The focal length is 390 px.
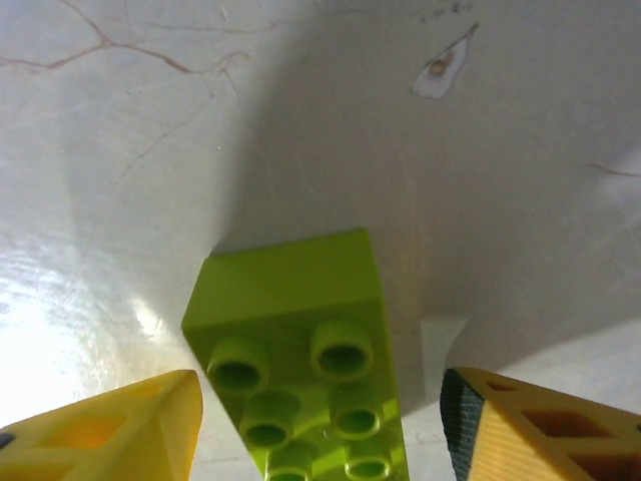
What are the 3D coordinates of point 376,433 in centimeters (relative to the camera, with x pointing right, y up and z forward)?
(1.2, -3.7, 7.6)

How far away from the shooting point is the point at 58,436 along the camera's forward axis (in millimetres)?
65

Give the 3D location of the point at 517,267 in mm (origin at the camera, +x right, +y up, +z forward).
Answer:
(40, -5, 78)

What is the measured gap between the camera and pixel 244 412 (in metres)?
0.067

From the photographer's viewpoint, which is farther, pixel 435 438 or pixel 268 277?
pixel 435 438

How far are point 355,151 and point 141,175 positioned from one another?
36mm

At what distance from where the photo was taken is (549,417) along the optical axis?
2.79 inches

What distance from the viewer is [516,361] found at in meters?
0.094

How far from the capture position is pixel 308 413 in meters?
0.071

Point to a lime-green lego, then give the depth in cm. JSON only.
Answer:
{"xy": [291, 301], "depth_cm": 5.9}

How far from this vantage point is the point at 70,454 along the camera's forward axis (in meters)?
0.058

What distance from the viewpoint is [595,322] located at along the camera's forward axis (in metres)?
0.087

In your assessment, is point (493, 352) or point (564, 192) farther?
point (493, 352)

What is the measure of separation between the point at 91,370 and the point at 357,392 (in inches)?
2.57

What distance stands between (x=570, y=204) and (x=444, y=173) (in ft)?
0.083

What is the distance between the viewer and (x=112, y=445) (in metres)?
0.059
